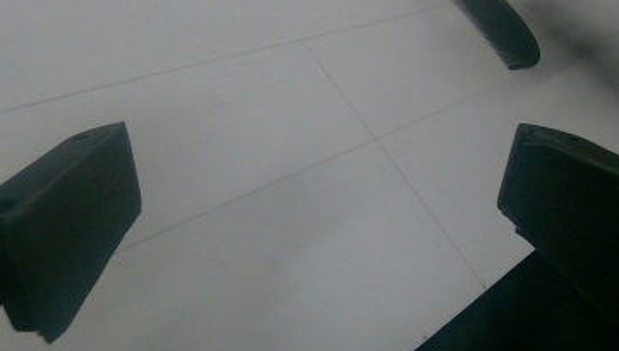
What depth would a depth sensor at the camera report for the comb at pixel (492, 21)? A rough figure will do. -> 0.35 m
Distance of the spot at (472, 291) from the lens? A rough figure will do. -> 0.21 m
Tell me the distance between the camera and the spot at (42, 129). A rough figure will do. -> 0.18 m
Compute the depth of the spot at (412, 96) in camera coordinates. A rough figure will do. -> 0.27 m
